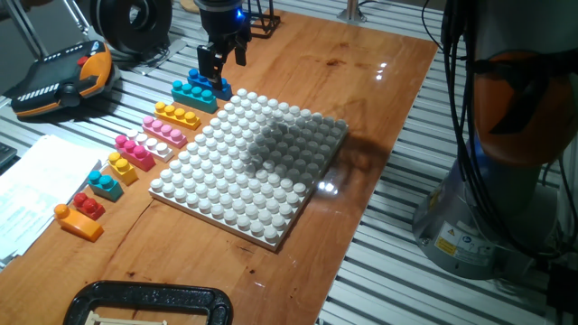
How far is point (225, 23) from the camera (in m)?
0.71
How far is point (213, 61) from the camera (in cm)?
73.7
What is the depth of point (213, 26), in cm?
71.6
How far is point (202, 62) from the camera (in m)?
0.74
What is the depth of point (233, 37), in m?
0.77
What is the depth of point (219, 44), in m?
0.74
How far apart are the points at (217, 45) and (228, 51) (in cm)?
2.8
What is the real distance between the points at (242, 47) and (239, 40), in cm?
4.3
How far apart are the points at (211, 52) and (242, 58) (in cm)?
13.4
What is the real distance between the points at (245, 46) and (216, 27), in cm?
11.5
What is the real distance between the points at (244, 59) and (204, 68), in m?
0.12
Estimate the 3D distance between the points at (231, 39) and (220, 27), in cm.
5.7
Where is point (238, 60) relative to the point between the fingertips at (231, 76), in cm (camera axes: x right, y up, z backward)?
1.2, 3.8, -2.0
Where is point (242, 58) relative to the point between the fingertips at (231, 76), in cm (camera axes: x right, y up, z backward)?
2.0, 4.0, -1.2
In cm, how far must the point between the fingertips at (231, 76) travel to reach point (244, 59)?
4.6
